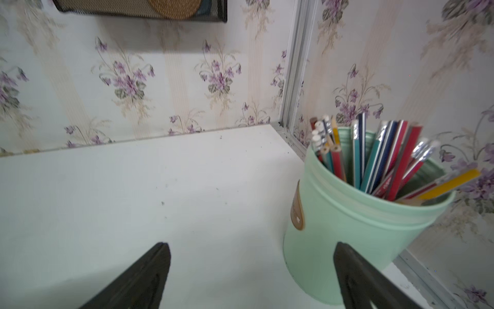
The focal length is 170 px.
> How far is the pencil cup at (347, 222) displaced sideways from the gripper fingers?
(A) 7.4 centimetres left
(B) 7.4 centimetres right
B
> What depth would a depth sensor at the camera report for the pencil cup at (347, 222)?
(A) 38.8 centimetres
(B) 13.1 centimetres
(C) 7.6 centimetres
(D) 22.5 centimetres
B
